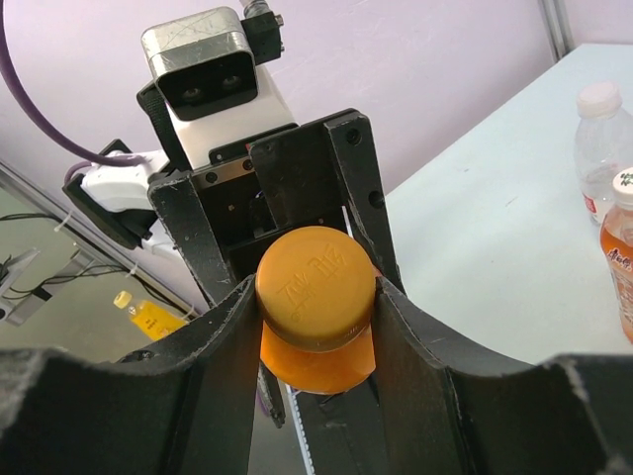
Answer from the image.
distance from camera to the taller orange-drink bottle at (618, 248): 0.30 m.
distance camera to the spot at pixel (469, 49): 0.80 m.
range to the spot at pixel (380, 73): 0.77 m.
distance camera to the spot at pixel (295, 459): 0.54 m.
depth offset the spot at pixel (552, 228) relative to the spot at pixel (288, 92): -0.19 m.
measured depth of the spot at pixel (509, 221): 0.60 m.
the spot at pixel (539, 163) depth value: 0.64 m.
